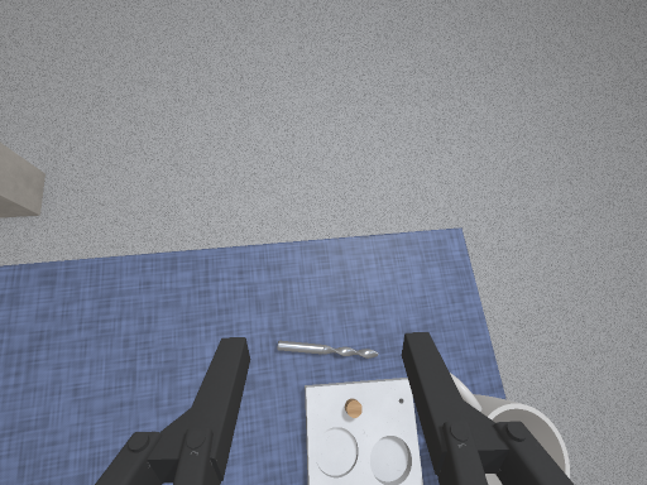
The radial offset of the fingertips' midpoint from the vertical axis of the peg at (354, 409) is 8.9 cm.
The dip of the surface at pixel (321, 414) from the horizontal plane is 0 degrees.
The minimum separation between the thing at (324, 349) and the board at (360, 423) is 2.3 cm.
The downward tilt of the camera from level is 72 degrees.
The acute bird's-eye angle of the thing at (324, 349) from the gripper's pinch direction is 7 degrees.
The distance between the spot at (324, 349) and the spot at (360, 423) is 7.9 cm.
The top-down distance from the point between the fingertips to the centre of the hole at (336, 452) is 11.3 cm.
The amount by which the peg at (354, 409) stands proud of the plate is 1.0 cm.
